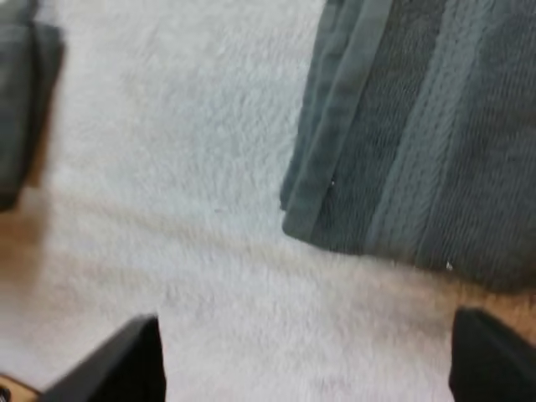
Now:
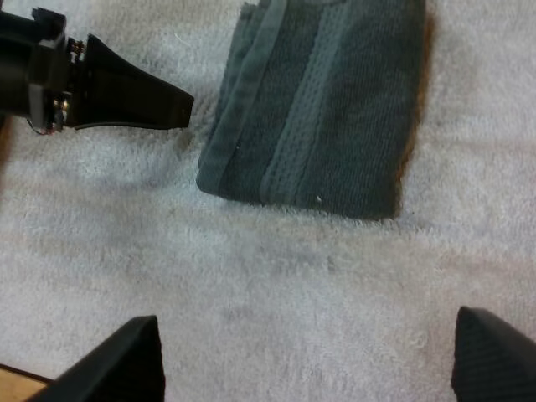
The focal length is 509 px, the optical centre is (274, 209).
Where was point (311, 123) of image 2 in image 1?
[435, 158]
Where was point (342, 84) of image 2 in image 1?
[484, 108]
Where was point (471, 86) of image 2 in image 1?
out of view
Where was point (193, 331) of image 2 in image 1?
[278, 397]
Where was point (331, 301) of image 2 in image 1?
hidden
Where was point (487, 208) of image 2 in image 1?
out of view
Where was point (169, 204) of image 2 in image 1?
[244, 238]
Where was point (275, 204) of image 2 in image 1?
[382, 255]
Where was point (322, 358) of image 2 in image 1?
out of view
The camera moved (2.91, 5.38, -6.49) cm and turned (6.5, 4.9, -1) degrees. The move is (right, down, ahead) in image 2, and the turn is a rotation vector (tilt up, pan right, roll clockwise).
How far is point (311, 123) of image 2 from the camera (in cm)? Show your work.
In image 1: (435, 158)
Lens distortion: small
Without the rotation = (435, 158) rotated by (-6.5, -4.9, 1) degrees = (388, 219)
Disparity in y = 219 - 123 = 96 px
Pixels from centre = 219 - 209 = 10 px
Depth = (focal length * move down - pixels from centre * move ahead) / disparity = (509 * 5.38 - 10 * (-6.49)) / 96 = (2738.42 - (-64.9)) / 96 = 2803.32 / 96 = 29.2 cm
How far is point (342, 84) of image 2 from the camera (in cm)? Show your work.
In image 1: (484, 108)
Lens distortion: small
Without the rotation = (484, 108) rotated by (-6.5, -4.9, 1) degrees = (433, 172)
Disparity in x = 433 - 342 = 91 px
Pixels from centre = 433 - 274 = 159 px
Depth = (focal length * move right - pixels from centre * move ahead) / disparity = (509 * 2.91 - 159 * (-6.49)) / 91 = (1481.19 - (-1031.91)) / 91 = 2513.1 / 91 = 27.6 cm
